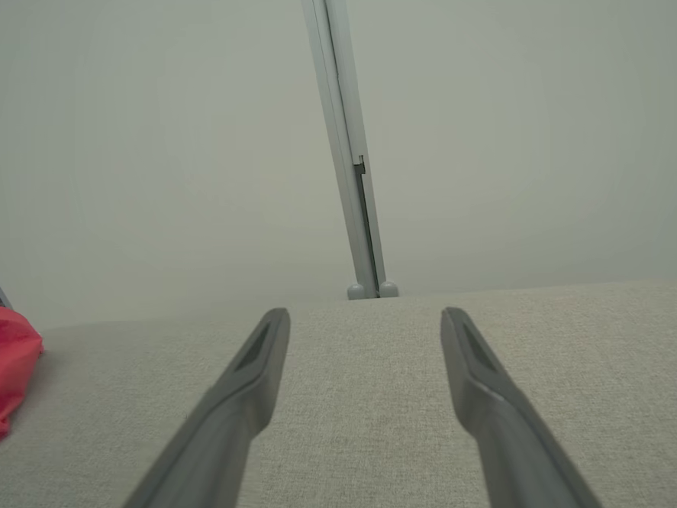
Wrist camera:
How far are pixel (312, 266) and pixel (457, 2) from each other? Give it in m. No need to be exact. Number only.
0.53
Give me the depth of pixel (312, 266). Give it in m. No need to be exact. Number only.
0.82
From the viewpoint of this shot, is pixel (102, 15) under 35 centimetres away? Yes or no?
no
